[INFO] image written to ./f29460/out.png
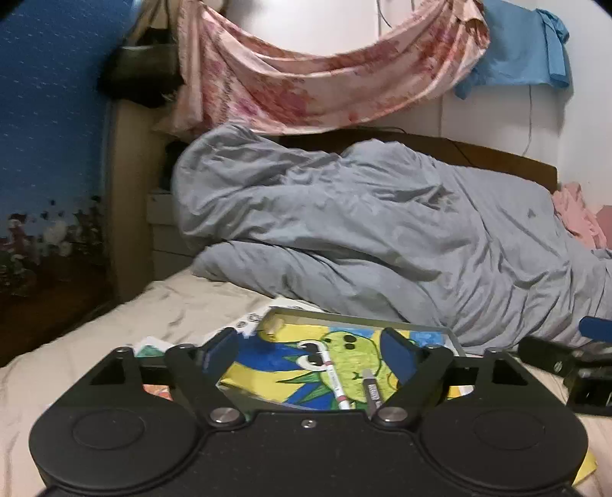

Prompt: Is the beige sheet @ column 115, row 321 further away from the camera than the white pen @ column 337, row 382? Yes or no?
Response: Yes

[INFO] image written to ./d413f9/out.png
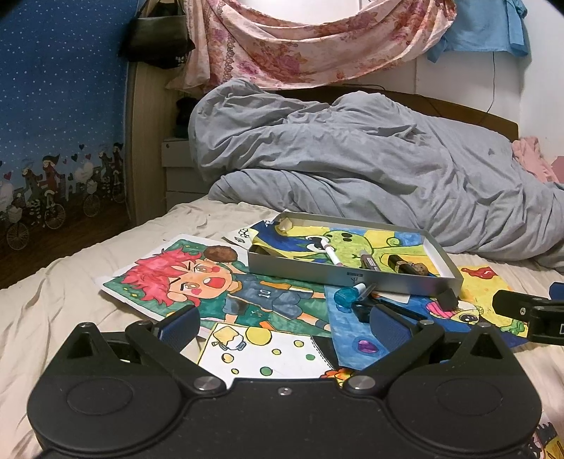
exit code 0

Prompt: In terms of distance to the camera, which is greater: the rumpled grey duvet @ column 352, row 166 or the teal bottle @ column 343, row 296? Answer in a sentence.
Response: My answer is the rumpled grey duvet.

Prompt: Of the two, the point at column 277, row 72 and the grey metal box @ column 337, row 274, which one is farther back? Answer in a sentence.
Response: The point at column 277, row 72 lies farther out.

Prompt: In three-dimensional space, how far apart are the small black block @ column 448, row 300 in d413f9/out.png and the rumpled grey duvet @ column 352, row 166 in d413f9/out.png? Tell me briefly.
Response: About 439 mm, straight-line.

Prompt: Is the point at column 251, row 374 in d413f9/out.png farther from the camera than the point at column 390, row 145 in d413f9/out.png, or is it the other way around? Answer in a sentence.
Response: I'd go with the point at column 390, row 145 in d413f9/out.png.

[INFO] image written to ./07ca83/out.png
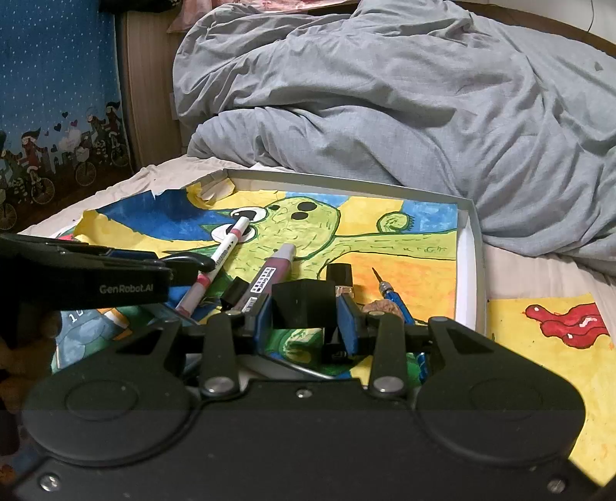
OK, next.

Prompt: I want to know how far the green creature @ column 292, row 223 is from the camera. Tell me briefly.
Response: Close to 318 mm.

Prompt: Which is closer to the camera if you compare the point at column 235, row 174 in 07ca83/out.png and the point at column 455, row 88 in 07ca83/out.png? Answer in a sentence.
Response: It's the point at column 455, row 88 in 07ca83/out.png.

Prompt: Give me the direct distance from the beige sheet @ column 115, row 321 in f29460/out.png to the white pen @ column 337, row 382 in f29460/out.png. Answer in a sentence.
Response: It's about 425 mm.

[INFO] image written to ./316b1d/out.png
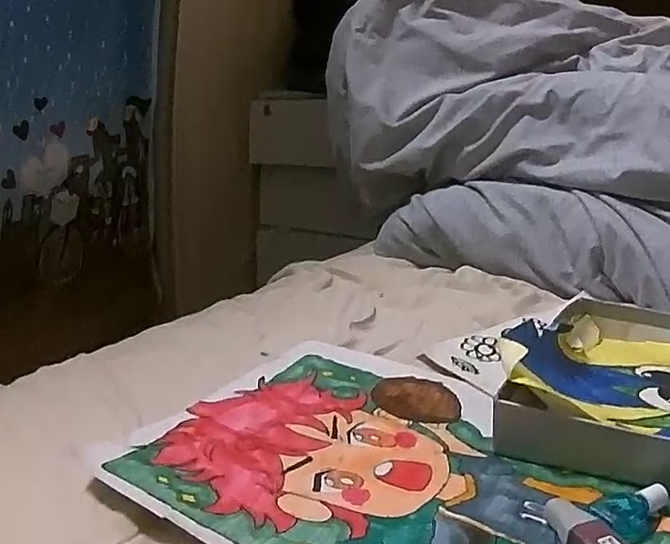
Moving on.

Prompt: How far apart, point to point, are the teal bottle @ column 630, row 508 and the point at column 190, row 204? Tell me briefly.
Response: Best guess: 1120 mm.

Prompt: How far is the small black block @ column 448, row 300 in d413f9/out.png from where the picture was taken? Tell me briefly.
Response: 327 mm.

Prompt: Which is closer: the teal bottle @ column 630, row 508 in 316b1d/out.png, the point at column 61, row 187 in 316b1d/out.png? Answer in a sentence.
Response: The nearer one is the teal bottle @ column 630, row 508 in 316b1d/out.png.

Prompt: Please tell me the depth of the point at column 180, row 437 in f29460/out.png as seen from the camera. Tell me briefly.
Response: Roughly 48 mm.

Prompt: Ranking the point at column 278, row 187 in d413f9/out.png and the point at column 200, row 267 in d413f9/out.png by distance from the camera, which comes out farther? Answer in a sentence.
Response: It's the point at column 278, row 187 in d413f9/out.png.

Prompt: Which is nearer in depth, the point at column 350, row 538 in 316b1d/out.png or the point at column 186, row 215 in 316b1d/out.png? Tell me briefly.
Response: Closer: the point at column 350, row 538 in 316b1d/out.png

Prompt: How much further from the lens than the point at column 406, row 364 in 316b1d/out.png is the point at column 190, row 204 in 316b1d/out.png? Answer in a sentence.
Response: The point at column 190, row 204 in 316b1d/out.png sits 793 mm further back.

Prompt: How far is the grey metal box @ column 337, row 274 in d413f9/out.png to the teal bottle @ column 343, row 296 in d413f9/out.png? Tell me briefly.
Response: Roughly 44 mm in a straight line.

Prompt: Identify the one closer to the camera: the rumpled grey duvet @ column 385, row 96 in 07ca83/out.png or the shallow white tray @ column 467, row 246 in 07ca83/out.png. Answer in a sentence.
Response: The shallow white tray is closer to the camera.

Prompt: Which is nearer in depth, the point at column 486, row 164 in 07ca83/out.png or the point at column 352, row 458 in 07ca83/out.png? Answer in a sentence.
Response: The point at column 352, row 458 in 07ca83/out.png is nearer.

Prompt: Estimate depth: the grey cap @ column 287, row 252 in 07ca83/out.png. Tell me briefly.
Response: Looks like 241 mm.

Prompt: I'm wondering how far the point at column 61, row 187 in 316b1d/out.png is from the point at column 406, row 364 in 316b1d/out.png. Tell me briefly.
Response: ~746 mm

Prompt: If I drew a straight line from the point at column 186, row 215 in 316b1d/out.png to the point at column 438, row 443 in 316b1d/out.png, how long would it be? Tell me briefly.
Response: Just about 999 mm.

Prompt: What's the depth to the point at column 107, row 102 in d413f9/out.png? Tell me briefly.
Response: Estimated at 812 mm.

